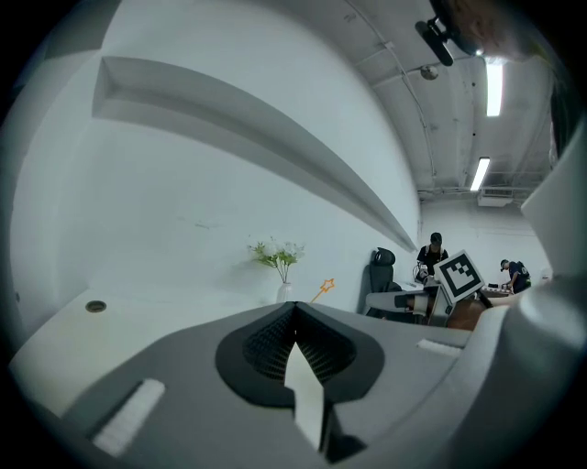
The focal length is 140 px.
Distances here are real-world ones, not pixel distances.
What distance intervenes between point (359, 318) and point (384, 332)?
0.065 ft

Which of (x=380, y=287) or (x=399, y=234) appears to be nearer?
(x=380, y=287)

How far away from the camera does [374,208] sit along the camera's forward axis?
3.683 feet

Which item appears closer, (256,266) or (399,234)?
(256,266)

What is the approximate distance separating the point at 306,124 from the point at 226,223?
489 mm

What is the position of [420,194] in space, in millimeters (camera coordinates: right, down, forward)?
(3563, -1103, 3012)

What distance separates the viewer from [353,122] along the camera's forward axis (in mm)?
694

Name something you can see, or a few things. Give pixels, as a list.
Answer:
- star (327, 287)

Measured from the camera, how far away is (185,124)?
1.098 ft

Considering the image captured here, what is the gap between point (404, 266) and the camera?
250.9cm

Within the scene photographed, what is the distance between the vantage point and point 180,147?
13.40 inches

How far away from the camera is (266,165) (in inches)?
21.37

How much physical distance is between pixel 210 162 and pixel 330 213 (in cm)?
66.0

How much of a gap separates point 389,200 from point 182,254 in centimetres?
143.8

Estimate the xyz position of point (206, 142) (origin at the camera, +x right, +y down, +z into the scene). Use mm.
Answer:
(-309, -326, 392)

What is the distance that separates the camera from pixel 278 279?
60.5 cm

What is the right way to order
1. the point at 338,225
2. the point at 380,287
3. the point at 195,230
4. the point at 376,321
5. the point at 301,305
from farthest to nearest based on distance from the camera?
1. the point at 380,287
2. the point at 338,225
3. the point at 195,230
4. the point at 301,305
5. the point at 376,321

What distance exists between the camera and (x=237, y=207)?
482mm
